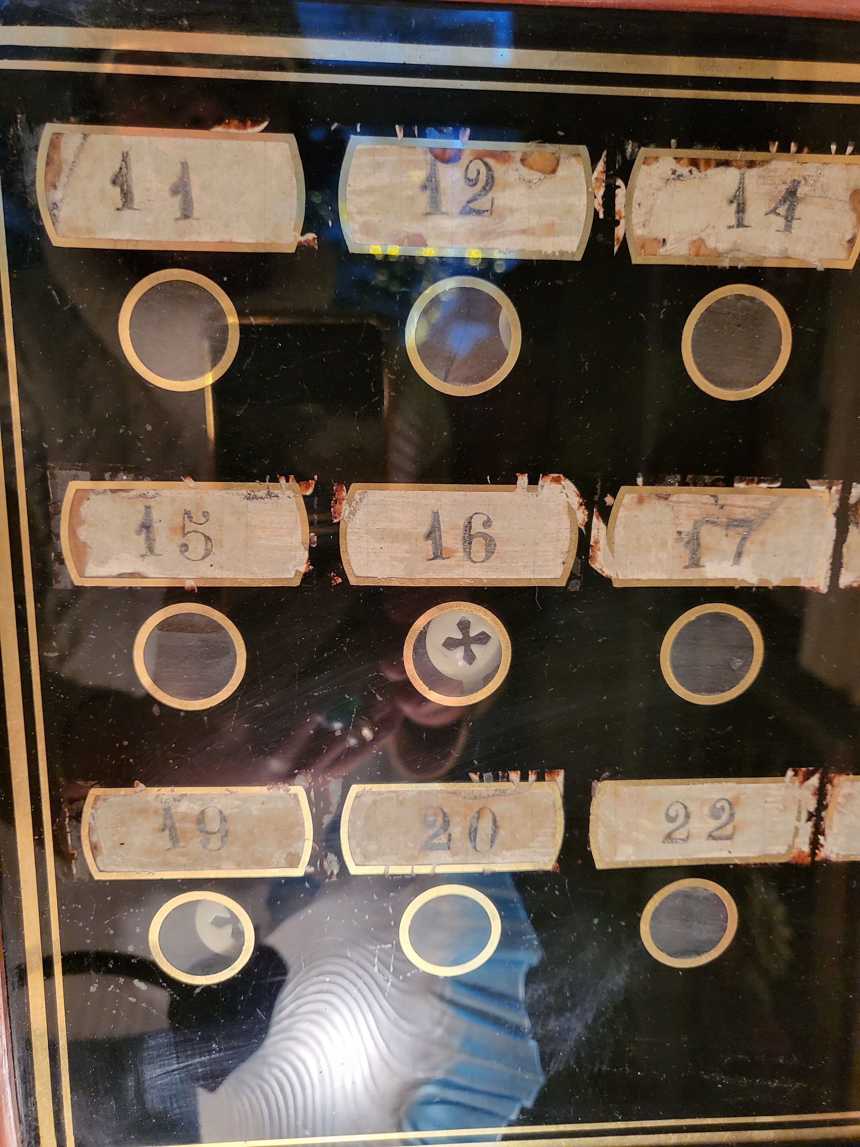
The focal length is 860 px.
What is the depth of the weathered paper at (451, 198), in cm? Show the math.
Opposite edges: (338, 193), (592, 203)
Physical size ≈ 5.3 cm
Size in pixels = √((592 − 338)² + (203 − 193)²) = 254 px
Distance = focal length × physical size ÷ size in pixels = 860 × 5.3 ÷ 254 = 17.9 cm
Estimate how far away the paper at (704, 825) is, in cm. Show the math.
Opposite edges: (589, 822), (814, 815)
Physical size ≈ 5.5 cm
Size in pixels = √((814 − 589)² + (822 − 815)²) = 225 px
Distance = focal length × physical size ÷ size in pixels = 860 × 5.5 ÷ 225 = 21.0 cm
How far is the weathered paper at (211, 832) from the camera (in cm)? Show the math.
Opposite edges: (81, 834), (312, 829)
Physical size ≈ 5.4 cm
Size in pixels = √((312 − 81)² + (834 − 829)²) = 231 px
Distance = focal length × physical size ÷ size in pixels = 860 × 5.4 ÷ 231 = 20.1 cm
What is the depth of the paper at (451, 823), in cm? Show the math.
Opposite edges: (339, 832), (564, 821)
Physical size ≈ 5.4 cm
Size in pixels = √((564 − 339)² + (832 − 821)²) = 225 px
Distance = focal length × physical size ÷ size in pixels = 860 × 5.4 ÷ 225 = 20.6 cm
